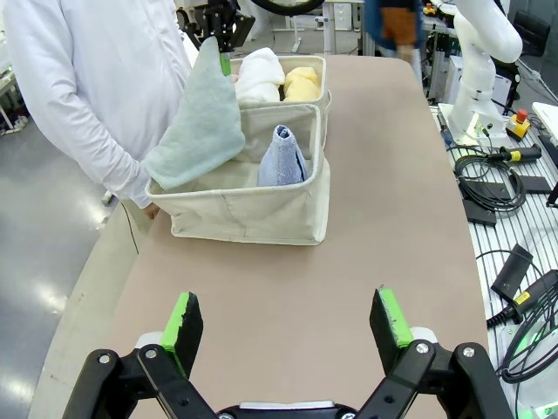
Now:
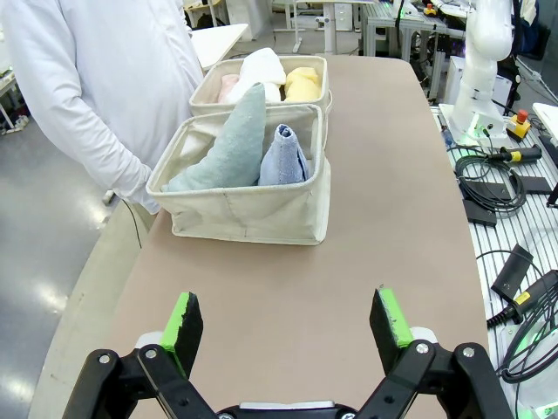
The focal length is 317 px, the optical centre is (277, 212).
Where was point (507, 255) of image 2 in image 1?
[507, 255]
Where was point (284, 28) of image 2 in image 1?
[283, 28]
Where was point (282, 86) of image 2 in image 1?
[281, 86]
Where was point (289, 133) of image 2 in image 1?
[287, 134]
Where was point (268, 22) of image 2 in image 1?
[267, 21]
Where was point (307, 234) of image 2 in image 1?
[306, 234]
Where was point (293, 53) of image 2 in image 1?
[292, 53]
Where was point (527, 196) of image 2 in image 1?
[527, 196]
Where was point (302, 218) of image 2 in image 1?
[302, 218]
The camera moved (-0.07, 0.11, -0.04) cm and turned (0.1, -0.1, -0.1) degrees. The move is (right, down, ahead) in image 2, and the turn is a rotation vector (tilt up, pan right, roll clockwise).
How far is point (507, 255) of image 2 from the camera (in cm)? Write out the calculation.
Match in image 1: (507, 255)
Lens distortion: too large to triangulate
Estimated depth ≈ 60.8 cm
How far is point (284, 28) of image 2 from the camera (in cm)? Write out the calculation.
Match in image 1: (283, 28)
Lens distortion: too large to triangulate
Estimated depth ≈ 413.8 cm
